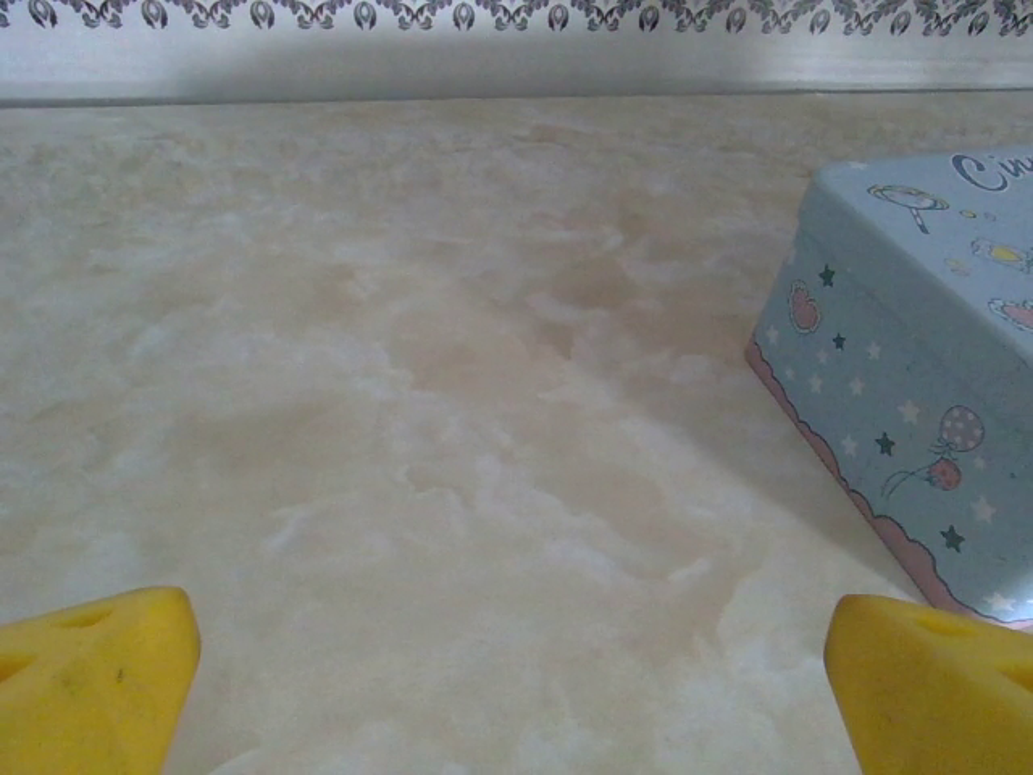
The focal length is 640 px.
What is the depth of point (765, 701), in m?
0.159
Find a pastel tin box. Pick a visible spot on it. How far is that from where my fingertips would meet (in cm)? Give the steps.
Where the fingertips would meet: pixel (511, 624), depth ≈ 9.4 cm
Pastel tin box: pixel (891, 346), depth ≈ 17.7 cm
Ahead = object depth - fingertip depth = 17.7 - 9.4 = 8.3 cm
Right of the fingertips ≈ 10.8 cm
Down from the fingertips ≈ -4.7 cm
Distance = sqrt(ahead^2 + right^2 + down^2) = sqrt(8.3^2 + 10.8^2 + (-4.7)^2) = 14.4 cm
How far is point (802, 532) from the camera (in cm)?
19.4
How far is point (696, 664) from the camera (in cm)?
16.4
